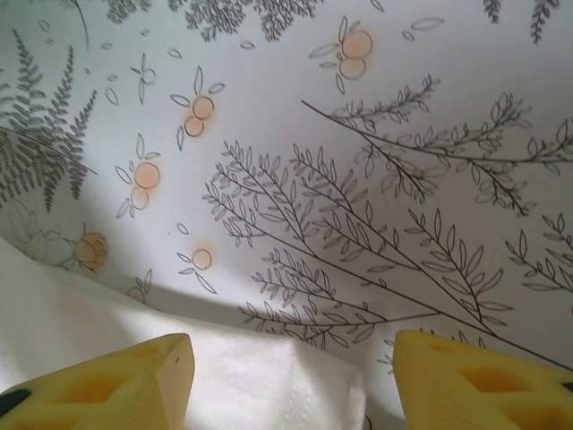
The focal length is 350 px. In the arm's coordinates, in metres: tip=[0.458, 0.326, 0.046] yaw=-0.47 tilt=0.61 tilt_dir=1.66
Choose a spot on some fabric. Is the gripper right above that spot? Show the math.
Fabric: pixel (257, 381)
Spot straight below the gripper: (319, 325)
Error right in the picture ≈ -0.022 m
Error up in the picture ≈ -0.020 m
Picture right, in the arm's axes = (cos(yaw), sin(yaw)) = (cos(-0.47), sin(-0.47)) = (0.892, -0.453)
Picture up, in the arm's axes = (-sin(yaw), cos(yaw)) = (0.453, 0.892)
Move = error right * picture right + error up * picture up = -0.022 * (0.892, -0.453) + (-0.020) * (0.453, 0.892) = (-0.029, -0.008) m
Target = tip + move = (0.458, 0.326) + (-0.029, -0.008) = (0.429, 0.318) m
Length of the move = sqrt((-0.029)^2 + (-0.008)^2) = 0.030 m
Lined up (within 0.02 m)? 0.030 >= 0.02, so no
